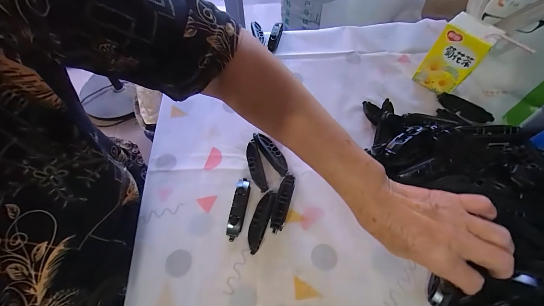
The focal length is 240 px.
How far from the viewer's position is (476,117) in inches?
15.15

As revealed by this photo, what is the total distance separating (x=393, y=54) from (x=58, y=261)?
571 millimetres

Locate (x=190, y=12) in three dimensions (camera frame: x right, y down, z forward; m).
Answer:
(-0.070, -0.121, 0.209)

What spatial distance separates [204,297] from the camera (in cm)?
28.6

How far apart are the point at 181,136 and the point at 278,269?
24.3 centimetres

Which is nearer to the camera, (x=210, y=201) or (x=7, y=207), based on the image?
(x=7, y=207)

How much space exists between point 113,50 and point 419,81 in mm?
446

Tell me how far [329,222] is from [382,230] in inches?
3.58

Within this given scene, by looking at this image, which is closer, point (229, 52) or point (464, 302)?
point (229, 52)

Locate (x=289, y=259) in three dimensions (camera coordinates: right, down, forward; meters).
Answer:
(0.021, 0.133, 0.305)

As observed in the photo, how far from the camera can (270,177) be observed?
35.1 centimetres

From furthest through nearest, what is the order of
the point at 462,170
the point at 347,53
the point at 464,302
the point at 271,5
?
the point at 271,5 > the point at 347,53 > the point at 462,170 > the point at 464,302

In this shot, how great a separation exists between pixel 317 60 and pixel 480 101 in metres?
0.276

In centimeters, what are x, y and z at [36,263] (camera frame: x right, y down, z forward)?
(-22.9, 10.8, 23.8)

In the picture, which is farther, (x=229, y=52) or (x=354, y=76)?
(x=354, y=76)

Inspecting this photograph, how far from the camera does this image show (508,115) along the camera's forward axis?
0.374 metres

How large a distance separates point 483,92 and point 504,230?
28.1cm

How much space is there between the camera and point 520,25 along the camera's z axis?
1.037 ft

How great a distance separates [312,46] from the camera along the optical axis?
0.476 metres

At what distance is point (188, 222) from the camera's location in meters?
0.324

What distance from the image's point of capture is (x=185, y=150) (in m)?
0.375

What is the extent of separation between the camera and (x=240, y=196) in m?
0.322

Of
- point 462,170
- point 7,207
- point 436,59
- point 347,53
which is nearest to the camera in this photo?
point 7,207
